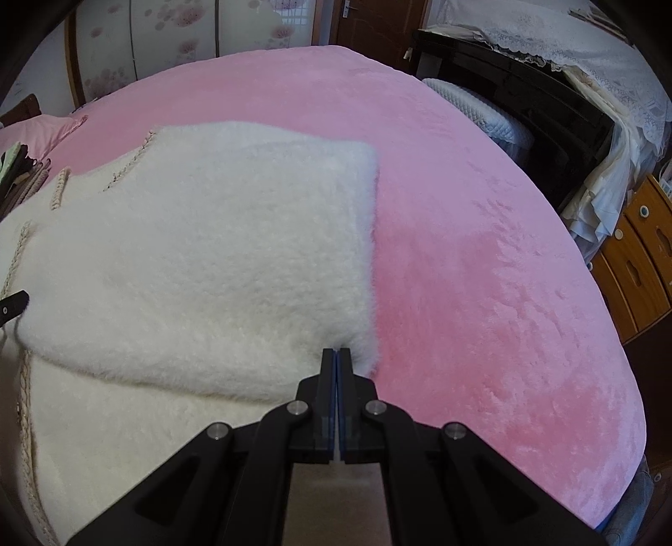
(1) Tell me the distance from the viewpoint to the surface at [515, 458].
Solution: Relative to the camera, the surface at [515, 458] sits at a depth of 9.3 cm.
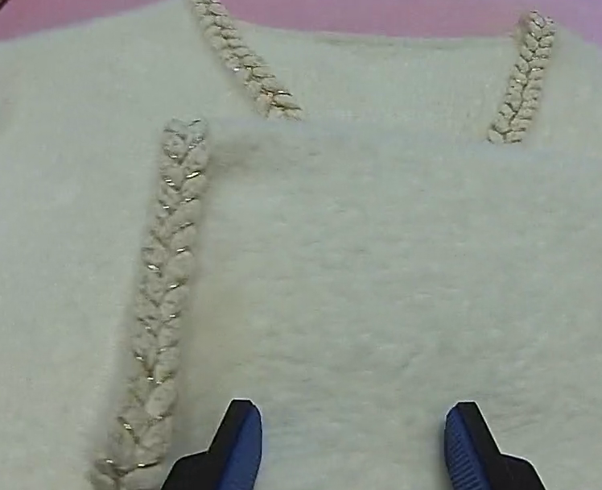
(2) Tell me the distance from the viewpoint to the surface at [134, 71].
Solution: Relative to the camera, the surface at [134, 71] sits at a depth of 20.3 cm.
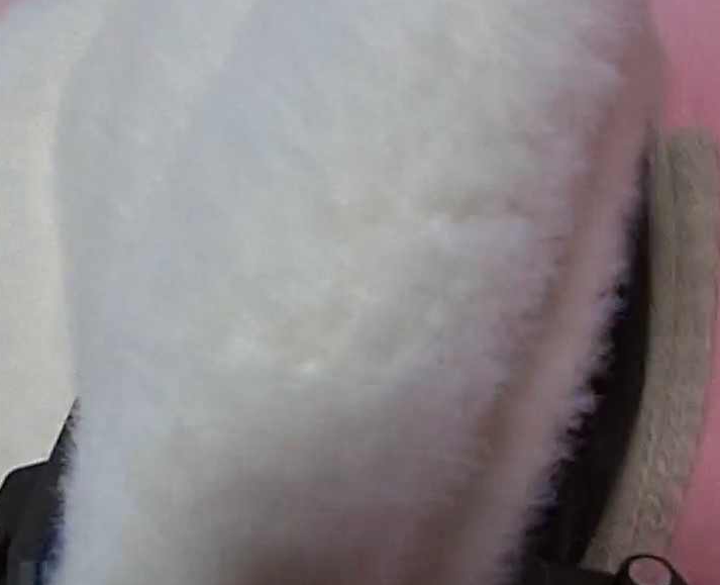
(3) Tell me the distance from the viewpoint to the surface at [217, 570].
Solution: Relative to the camera, the surface at [217, 570] sits at a depth of 6.6 cm.
